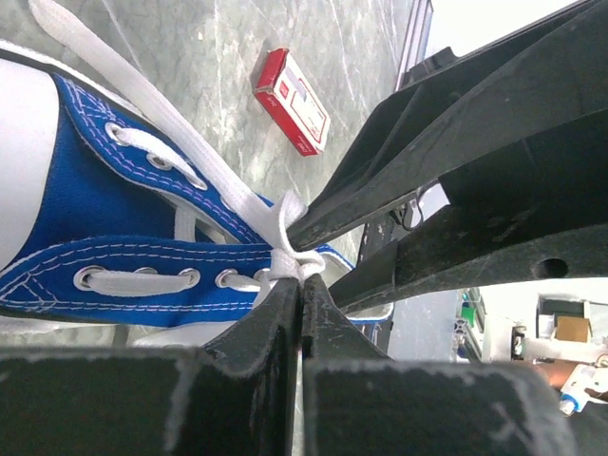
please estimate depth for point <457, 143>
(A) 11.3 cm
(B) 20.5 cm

A

